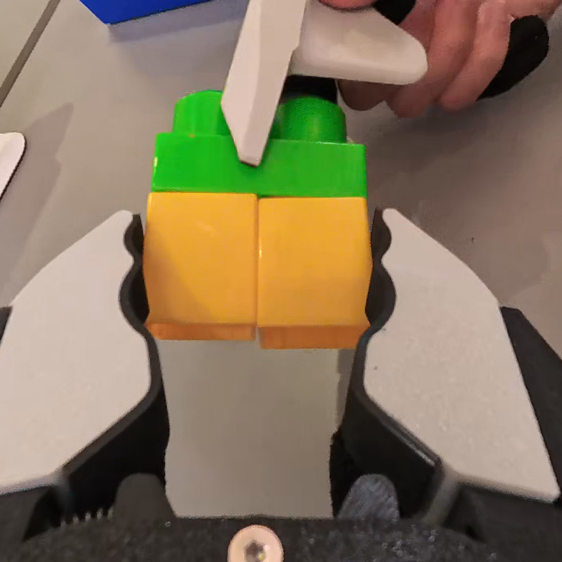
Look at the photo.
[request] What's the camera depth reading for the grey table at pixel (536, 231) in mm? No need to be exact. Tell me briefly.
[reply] That's 200 mm.
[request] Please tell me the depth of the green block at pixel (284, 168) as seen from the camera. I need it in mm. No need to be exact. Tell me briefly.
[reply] It's roughly 128 mm from the lens.
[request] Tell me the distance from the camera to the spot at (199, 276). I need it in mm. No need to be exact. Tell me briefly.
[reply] The camera is 119 mm from the spot at (199, 276).
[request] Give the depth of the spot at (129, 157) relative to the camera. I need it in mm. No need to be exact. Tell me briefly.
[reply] Estimated at 338 mm.
